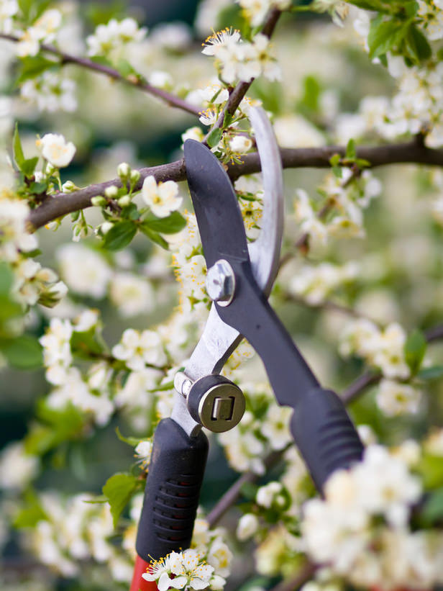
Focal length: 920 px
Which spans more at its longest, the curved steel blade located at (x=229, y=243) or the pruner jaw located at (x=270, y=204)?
the curved steel blade
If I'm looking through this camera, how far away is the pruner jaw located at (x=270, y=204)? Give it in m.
0.460 metres
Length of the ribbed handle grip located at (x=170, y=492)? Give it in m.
0.075 metres
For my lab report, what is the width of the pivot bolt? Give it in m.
0.015 metres
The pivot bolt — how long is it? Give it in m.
0.024 metres
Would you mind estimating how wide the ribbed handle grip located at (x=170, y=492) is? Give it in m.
0.030 metres
